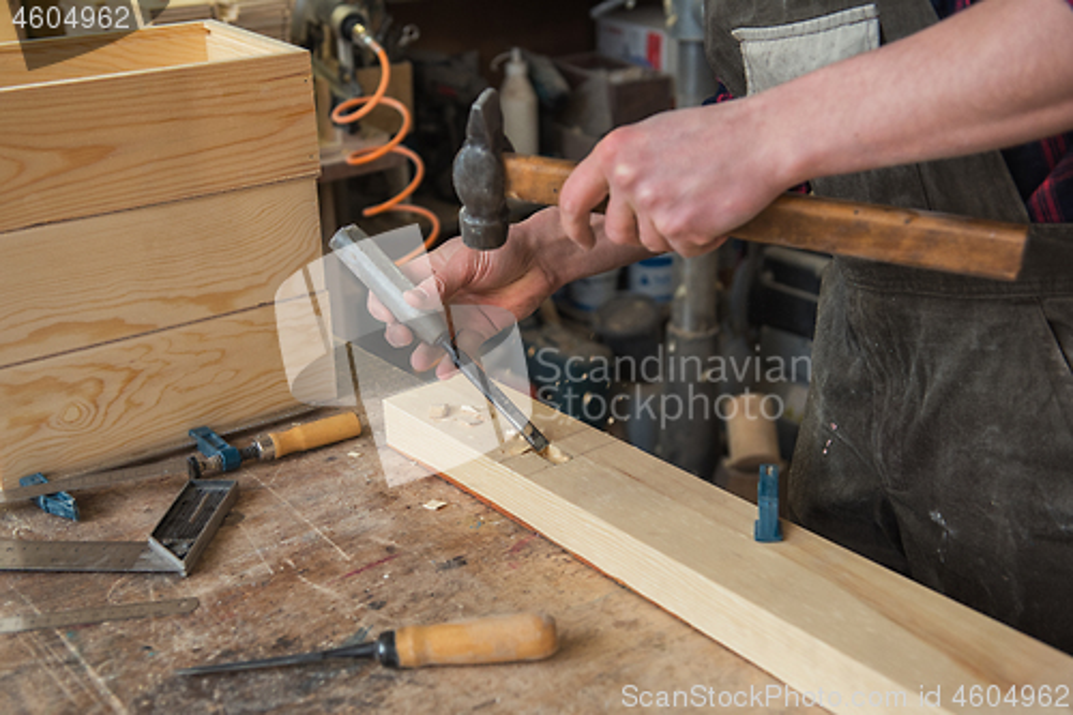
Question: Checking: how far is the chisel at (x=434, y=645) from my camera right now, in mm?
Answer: 743 mm.

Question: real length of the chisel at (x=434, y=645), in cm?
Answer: 20 cm.

